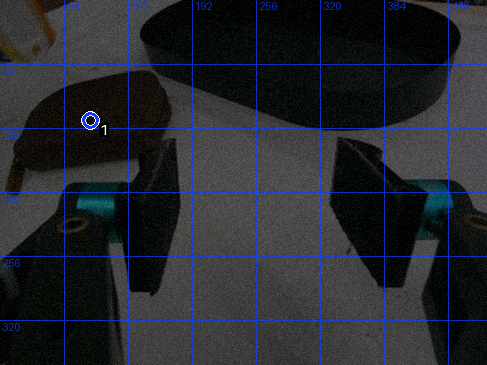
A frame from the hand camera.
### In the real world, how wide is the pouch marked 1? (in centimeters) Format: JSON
{"result_cm": 10.9}

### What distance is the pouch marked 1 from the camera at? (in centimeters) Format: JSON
{"result_cm": 23.4}

